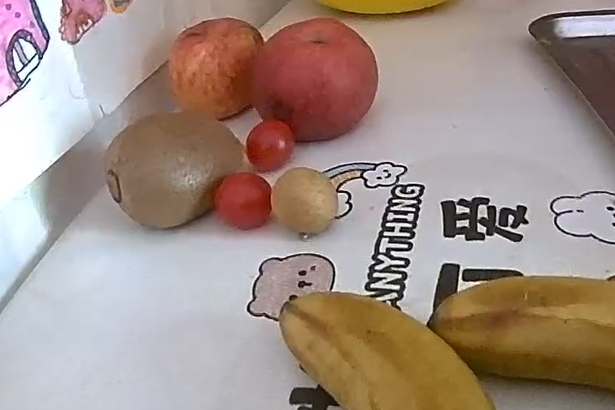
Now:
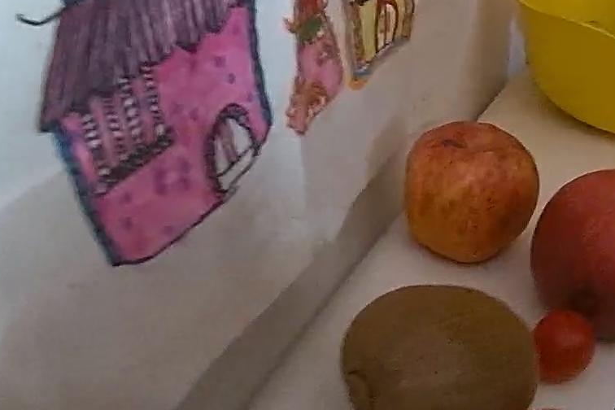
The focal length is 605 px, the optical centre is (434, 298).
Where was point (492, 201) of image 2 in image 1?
[221, 65]
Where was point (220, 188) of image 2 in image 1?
[19, 79]
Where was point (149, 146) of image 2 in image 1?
out of view
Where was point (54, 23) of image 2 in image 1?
out of view
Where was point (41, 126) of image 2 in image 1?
out of view
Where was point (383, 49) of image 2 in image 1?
out of view
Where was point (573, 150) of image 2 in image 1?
hidden
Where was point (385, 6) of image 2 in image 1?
out of view
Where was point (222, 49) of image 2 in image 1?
out of view
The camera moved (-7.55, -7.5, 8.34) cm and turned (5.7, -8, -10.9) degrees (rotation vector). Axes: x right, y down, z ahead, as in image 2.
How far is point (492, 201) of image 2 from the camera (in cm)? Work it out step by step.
Match in image 1: (221, 65)
Lens distortion: too large to triangulate
Depth by eye ≈ 25.0 cm
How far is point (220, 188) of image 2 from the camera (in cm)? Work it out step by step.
Match in image 1: (19, 79)
Lens distortion: too large to triangulate
Depth by eye ≈ 16.0 cm
